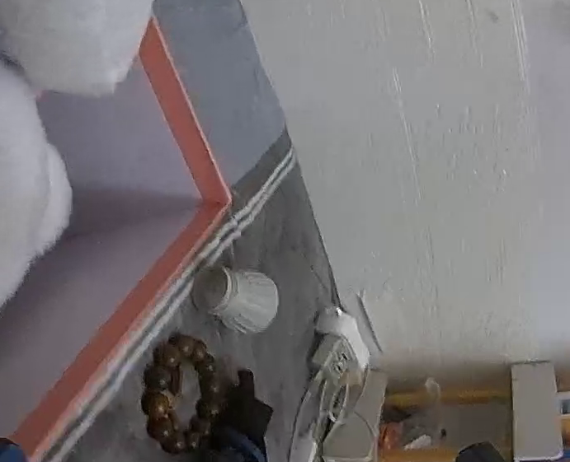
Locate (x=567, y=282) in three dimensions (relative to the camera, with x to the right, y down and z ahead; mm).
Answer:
(458, 68, 728)

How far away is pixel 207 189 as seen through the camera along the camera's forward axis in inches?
10.43

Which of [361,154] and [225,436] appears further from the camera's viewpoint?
[361,154]

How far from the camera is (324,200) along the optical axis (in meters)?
0.764

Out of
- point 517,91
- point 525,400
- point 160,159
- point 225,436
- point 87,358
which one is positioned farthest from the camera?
point 525,400

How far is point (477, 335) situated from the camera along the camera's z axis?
0.824m

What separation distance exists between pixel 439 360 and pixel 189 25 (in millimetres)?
695

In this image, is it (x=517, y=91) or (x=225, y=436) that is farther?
(x=517, y=91)

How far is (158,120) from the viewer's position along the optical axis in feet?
0.815

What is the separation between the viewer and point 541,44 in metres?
0.562

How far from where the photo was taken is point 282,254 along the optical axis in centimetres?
62.5

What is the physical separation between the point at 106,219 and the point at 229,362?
0.829ft

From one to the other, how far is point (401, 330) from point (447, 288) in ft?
0.397

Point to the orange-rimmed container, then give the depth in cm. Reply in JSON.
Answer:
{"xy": [185, 133], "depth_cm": 25.0}

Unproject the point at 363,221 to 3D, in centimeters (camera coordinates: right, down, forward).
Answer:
(11.9, -1.5, 76.9)

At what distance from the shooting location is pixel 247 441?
0.434 meters

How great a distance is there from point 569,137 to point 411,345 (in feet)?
1.489

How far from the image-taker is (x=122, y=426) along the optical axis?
33.8cm
